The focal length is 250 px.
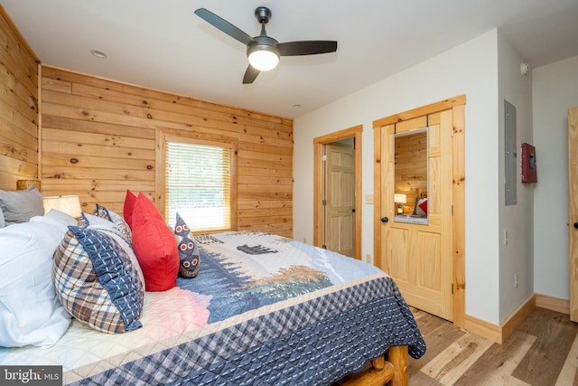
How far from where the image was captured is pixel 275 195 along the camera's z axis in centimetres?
445

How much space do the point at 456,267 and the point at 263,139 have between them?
10.6ft

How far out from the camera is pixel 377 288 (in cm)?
149

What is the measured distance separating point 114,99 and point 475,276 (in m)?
4.39

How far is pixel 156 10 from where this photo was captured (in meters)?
1.92

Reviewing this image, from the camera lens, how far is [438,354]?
1.92m

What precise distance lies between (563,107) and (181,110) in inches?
177

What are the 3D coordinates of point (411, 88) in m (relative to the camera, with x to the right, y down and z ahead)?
(1.34, -1.15, 2.74)

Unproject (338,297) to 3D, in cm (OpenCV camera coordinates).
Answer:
(26, 56, 133)

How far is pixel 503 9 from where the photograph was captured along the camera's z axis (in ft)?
6.21

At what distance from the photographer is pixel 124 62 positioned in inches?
105

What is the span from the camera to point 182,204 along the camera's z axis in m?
3.57

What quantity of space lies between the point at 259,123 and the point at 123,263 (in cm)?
359

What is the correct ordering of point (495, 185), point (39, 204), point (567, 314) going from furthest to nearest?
point (567, 314) → point (495, 185) → point (39, 204)

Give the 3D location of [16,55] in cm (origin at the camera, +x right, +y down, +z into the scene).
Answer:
(-239, -120, 219)

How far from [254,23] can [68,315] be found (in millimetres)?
2207

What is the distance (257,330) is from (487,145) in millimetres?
2385

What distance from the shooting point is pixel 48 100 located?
278cm

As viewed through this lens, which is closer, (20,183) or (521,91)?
(20,183)

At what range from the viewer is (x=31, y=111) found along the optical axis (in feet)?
8.27

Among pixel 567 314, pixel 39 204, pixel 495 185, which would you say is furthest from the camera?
pixel 567 314

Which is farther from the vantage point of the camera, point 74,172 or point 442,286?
point 74,172

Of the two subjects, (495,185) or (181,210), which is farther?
(181,210)
